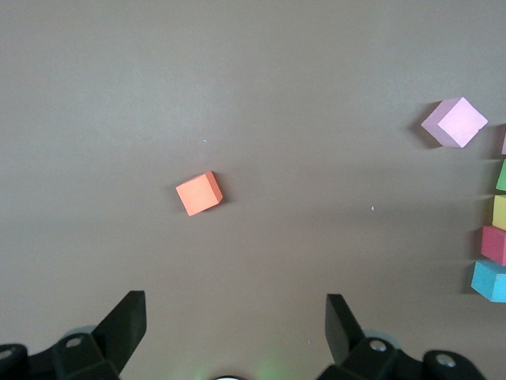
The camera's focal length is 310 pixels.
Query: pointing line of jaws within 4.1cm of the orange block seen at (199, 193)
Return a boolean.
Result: False
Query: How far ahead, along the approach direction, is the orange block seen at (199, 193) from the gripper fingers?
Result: I'd say 408mm.
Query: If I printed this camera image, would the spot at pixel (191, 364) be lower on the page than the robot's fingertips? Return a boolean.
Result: True.
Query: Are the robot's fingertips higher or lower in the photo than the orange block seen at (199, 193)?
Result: In the photo, the robot's fingertips appear lower than the orange block seen at (199, 193).
